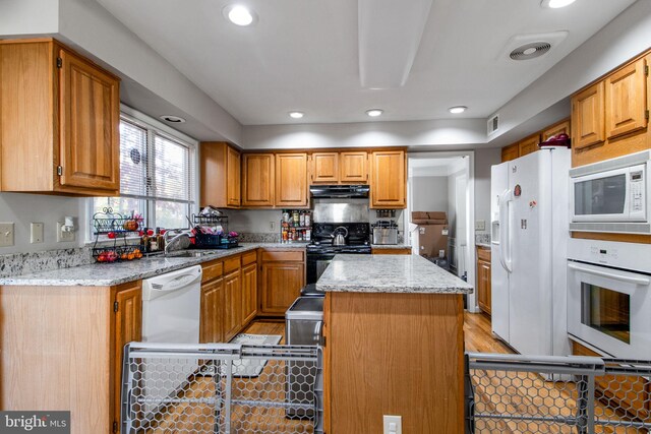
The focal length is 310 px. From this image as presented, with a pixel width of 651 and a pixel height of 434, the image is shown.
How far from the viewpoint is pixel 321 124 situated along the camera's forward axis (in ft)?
12.8

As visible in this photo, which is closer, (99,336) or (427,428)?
(427,428)

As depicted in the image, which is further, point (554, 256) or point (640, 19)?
point (554, 256)

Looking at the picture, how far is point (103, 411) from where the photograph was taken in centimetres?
150

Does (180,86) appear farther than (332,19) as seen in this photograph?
Yes

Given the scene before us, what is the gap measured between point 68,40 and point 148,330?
1583 mm

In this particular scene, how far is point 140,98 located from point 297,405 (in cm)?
231

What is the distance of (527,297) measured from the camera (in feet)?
8.07

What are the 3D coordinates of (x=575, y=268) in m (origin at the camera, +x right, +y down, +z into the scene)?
(1.76, 0.36, 2.16)

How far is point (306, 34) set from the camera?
2002 millimetres

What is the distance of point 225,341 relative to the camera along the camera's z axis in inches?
108

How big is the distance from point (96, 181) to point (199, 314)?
1.14 meters

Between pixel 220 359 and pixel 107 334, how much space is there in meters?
0.67

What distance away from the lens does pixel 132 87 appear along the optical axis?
210 centimetres

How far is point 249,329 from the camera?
3377mm

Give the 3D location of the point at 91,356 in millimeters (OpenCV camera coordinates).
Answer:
(-1146, 681, 1502)

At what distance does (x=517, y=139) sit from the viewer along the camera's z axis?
11.5 feet

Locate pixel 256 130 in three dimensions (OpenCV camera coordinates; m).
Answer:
(-0.89, -1.12, 3.97)

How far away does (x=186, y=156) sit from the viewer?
342 cm

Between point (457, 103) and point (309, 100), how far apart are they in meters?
1.53

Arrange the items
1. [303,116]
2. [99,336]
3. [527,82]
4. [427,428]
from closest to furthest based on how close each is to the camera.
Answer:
[427,428]
[99,336]
[527,82]
[303,116]

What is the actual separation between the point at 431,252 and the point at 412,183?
1794 mm

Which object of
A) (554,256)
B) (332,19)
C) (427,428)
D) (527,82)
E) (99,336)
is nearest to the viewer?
(427,428)
